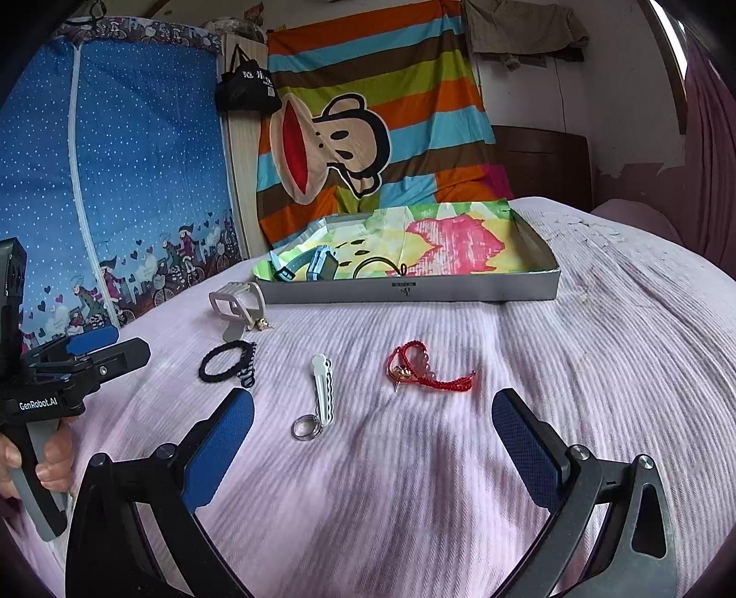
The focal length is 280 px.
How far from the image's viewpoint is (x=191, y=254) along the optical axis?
0.923 meters

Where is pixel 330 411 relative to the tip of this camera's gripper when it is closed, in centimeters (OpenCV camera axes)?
(-2.7, 3.2, 5.2)

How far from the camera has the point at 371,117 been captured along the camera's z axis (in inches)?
52.45

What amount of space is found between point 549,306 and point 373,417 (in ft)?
0.652

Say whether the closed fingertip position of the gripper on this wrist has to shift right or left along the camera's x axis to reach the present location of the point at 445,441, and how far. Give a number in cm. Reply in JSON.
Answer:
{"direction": "right", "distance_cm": 4.2}

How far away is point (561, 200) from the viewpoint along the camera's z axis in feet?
4.213

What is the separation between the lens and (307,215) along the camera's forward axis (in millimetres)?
1323

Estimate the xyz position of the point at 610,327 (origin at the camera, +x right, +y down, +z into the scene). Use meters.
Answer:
(0.197, 0.014, 0.169)

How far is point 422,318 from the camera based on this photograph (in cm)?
24.8

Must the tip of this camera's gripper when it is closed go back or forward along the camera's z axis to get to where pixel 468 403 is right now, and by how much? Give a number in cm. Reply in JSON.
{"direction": "forward", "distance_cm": 3.1}

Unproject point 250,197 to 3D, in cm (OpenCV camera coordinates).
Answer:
(-63.5, -60.1, 132.8)

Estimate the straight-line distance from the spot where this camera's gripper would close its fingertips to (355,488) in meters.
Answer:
0.061

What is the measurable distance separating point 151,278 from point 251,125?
101.7 cm

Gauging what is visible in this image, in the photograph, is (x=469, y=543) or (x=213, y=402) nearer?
(x=469, y=543)

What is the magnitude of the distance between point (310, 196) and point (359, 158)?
367 mm

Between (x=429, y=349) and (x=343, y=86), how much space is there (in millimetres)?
1739

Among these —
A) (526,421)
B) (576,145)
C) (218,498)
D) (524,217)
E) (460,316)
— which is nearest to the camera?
(526,421)

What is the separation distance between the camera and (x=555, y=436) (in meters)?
0.067

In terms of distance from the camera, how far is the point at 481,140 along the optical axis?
1.222m

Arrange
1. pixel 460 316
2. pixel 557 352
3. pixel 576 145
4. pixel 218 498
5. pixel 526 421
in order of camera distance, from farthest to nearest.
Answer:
pixel 576 145 > pixel 460 316 > pixel 557 352 > pixel 218 498 > pixel 526 421

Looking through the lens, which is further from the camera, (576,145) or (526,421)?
(576,145)

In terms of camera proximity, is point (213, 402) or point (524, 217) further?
point (524, 217)

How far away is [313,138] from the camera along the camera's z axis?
1.297 metres

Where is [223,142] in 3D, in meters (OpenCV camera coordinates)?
(-0.709, -0.815, 1.063)

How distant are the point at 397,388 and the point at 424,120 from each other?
154.9 cm

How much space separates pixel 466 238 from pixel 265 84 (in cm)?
134.8

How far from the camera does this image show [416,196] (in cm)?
123.5
